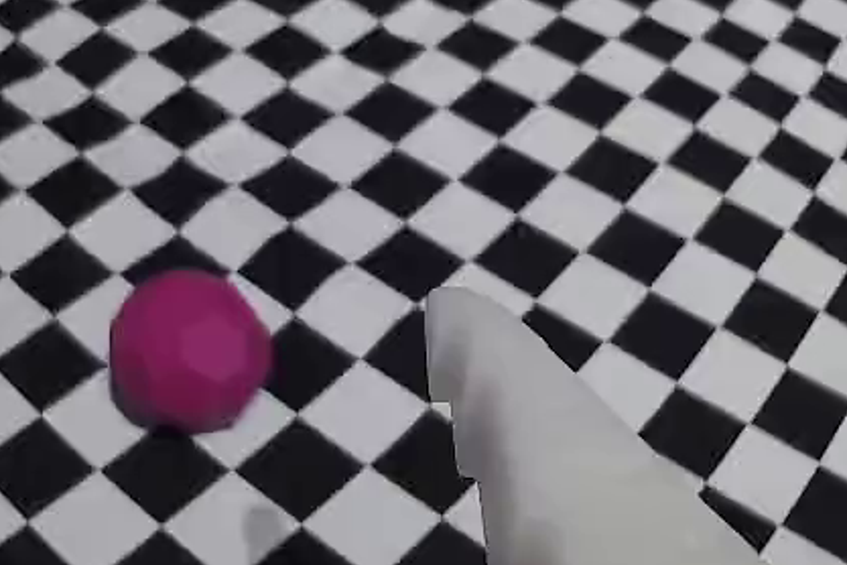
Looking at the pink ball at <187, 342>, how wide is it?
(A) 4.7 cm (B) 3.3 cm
(B) 3.3 cm

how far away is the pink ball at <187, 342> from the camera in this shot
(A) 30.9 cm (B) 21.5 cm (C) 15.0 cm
(B) 21.5 cm

